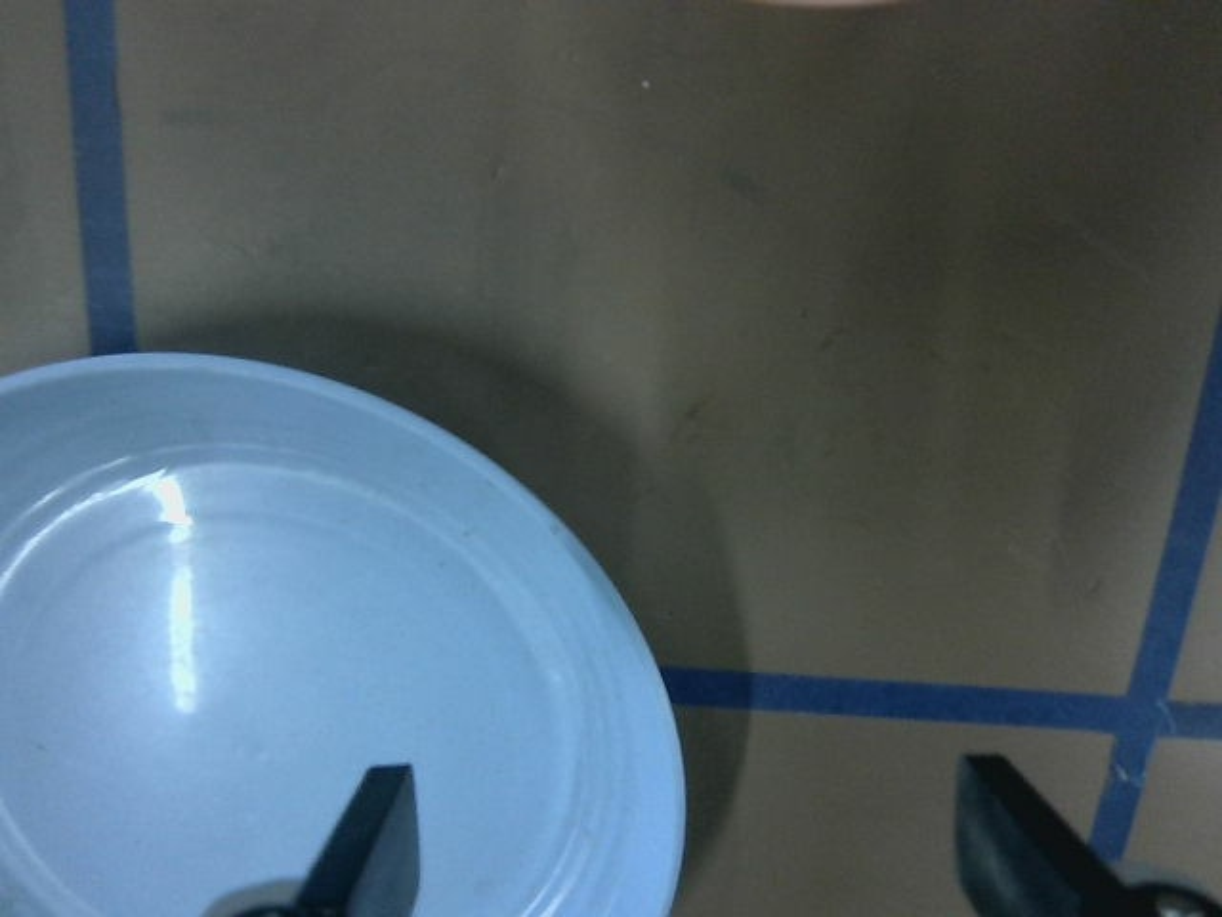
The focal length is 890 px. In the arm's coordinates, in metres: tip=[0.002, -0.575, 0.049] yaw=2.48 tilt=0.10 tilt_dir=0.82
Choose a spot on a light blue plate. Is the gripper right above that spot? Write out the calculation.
Light blue plate: at (273, 591)
Spot straight below the gripper: (671, 701)
Error right in the picture ≈ -0.088 m
Error up in the picture ≈ 0.022 m
Picture right, in the arm's axes = (cos(yaw), sin(yaw)) = (cos(2.48), sin(2.48)) = (-0.789, 0.614)
Picture up, in the arm's axes = (-sin(yaw), cos(yaw)) = (-0.614, -0.789)
Move = error right · picture right + error up · picture up = -0.088 · (-0.789, 0.614) + 0.022 · (-0.614, -0.789) = (0.056, -0.071) m
Goal = tip + move = (0.002, -0.575) + (0.056, -0.071) = (0.058, -0.646) m
Length of the move = √(0.056² + (-0.071)²) = 0.090 m
Lined up (within 0.02 m)? 0.090 ≥ 0.02, so no
